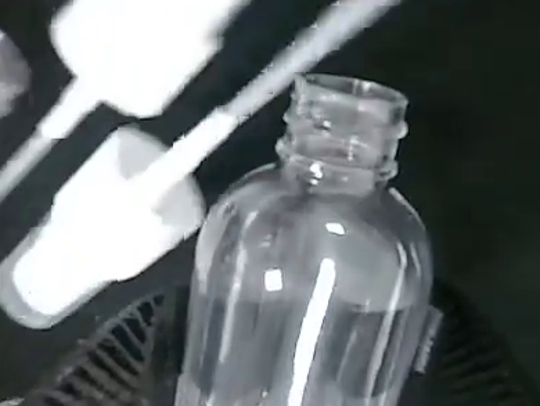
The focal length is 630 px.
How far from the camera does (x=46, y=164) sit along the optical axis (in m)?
0.134

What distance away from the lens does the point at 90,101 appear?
12.8 centimetres

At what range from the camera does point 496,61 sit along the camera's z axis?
0.378 feet

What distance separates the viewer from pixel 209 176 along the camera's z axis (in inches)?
5.11

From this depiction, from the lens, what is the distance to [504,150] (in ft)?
0.396

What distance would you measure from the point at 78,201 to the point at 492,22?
0.287 ft

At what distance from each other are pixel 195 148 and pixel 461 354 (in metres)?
0.063

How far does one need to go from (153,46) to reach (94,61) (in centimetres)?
1.1

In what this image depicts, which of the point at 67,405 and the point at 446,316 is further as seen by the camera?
the point at 446,316

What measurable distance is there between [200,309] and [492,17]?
74 mm

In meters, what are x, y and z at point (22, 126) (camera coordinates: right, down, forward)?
(-0.052, -0.016, 0.132)

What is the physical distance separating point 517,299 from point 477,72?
0.049 m

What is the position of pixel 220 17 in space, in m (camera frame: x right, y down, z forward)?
(-0.008, -0.031, 0.107)

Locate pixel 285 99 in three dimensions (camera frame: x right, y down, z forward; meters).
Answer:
(0.003, -0.020, 0.122)

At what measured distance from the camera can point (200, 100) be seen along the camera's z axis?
12.5cm

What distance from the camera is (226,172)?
5.08 inches

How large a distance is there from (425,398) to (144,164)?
0.069 m

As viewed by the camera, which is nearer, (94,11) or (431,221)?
(94,11)

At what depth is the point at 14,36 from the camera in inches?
4.93

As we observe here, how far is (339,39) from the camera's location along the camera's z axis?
0.117m
